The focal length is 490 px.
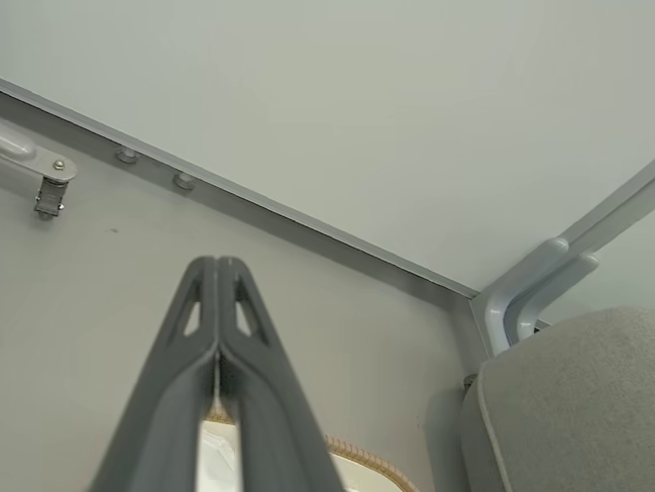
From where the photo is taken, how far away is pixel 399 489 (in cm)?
51.6

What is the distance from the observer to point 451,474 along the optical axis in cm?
78.2

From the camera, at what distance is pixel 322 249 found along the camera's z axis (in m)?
1.006

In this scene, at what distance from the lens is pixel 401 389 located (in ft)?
2.800

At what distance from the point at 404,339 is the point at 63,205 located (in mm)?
643

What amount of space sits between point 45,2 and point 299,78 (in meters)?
0.372

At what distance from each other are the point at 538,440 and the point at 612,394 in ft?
0.315

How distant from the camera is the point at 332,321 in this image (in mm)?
875

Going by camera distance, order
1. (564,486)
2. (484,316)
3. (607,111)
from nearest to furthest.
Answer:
(564,486) < (607,111) < (484,316)

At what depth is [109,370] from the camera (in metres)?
0.571

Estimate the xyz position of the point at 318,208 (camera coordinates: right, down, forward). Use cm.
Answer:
(-1.7, -6.5, 88.9)

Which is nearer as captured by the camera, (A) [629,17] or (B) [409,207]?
(A) [629,17]

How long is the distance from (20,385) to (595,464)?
62.9 centimetres

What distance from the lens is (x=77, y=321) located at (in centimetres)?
59.0

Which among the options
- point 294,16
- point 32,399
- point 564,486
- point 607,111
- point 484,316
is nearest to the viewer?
point 32,399

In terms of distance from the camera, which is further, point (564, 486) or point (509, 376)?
point (509, 376)

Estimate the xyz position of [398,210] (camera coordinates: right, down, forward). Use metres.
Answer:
(0.116, -0.059, 0.900)

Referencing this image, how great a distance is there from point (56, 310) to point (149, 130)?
0.337m

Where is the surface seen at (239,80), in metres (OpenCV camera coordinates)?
(-0.127, -0.243, 0.731)

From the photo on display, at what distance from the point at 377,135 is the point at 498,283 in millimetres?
390

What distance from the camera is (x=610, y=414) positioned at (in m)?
0.582

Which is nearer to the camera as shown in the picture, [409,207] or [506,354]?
[506,354]

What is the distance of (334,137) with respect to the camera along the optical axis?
802 mm
